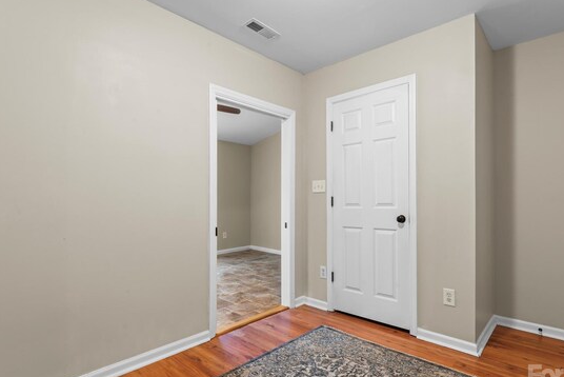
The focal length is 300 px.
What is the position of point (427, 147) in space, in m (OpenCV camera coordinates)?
(1.22, -0.33, 2.45)

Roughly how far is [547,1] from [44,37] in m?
3.26

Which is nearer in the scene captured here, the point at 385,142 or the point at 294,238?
the point at 385,142

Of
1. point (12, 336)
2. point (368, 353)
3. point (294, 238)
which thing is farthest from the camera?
point (294, 238)

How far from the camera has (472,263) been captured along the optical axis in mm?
2175

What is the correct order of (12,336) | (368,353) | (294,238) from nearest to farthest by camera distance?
1. (12,336)
2. (368,353)
3. (294,238)

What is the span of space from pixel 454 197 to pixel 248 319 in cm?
212

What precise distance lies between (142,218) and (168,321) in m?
0.80

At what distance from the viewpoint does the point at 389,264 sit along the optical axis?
2.65 meters

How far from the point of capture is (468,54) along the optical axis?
2.26 metres

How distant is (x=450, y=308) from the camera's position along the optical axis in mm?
2269

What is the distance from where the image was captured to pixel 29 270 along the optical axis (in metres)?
1.74

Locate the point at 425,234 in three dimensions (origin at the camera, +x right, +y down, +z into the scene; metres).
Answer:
(1.21, 0.38, 2.44)

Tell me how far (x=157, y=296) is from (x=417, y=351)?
1.99 meters

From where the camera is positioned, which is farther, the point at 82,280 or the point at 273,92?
the point at 273,92

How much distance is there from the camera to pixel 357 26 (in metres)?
2.48

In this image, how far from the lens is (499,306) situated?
267cm

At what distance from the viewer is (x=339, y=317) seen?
289 centimetres

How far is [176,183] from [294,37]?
1592 mm

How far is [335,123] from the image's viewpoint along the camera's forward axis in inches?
122

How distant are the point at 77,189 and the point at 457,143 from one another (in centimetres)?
266

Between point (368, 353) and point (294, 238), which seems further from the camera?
point (294, 238)

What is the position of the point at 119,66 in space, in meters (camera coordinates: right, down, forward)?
(-1.07, -0.80, 2.11)
